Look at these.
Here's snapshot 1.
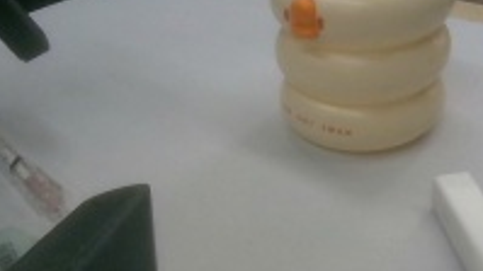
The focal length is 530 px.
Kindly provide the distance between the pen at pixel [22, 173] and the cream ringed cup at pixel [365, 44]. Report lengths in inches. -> approximately 8.4 in
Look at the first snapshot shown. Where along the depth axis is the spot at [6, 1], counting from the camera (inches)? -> approximately 13.5 in
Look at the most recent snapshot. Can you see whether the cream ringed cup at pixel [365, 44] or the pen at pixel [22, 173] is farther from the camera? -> the pen
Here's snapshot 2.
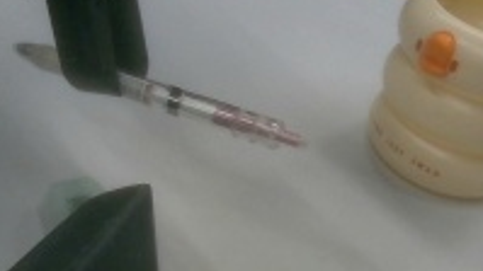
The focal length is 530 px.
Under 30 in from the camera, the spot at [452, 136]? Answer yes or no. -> yes
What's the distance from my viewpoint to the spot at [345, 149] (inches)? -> approximately 12.8 in
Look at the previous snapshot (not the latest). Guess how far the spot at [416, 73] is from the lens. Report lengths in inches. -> approximately 10.9 in
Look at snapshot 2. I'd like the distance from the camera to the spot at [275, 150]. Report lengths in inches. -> approximately 12.5 in
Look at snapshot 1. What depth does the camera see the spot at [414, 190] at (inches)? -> approximately 10.8 in
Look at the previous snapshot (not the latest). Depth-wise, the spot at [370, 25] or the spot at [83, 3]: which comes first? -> the spot at [370, 25]
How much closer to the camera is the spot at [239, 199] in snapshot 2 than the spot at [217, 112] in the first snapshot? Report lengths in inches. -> 3.5 in
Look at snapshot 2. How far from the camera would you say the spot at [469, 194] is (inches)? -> approximately 11.3 in
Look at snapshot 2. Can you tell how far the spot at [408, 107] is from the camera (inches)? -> approximately 11.2 in
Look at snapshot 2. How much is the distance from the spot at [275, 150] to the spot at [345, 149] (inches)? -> approximately 1.8 in
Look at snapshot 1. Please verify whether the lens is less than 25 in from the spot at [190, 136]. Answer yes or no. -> yes
